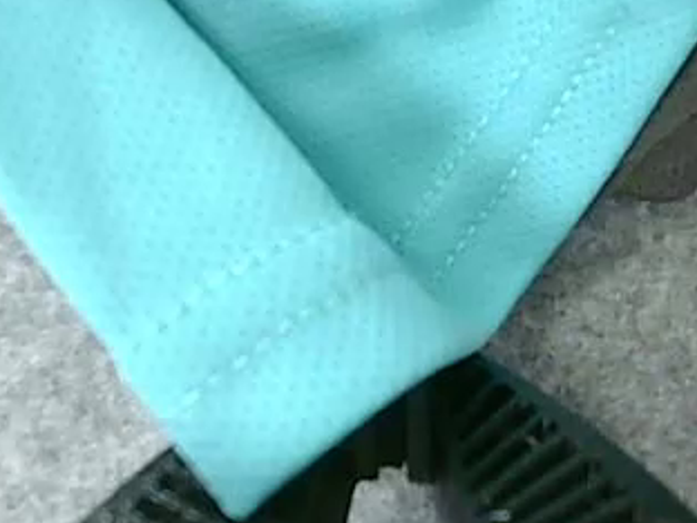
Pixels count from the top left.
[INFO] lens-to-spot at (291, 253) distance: 10 cm
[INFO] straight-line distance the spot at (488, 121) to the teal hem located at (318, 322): 3 cm
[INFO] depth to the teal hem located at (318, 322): 10 cm
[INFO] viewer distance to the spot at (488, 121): 12 cm
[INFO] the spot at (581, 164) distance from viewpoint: 12 cm
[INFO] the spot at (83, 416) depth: 14 cm
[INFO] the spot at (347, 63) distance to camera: 12 cm
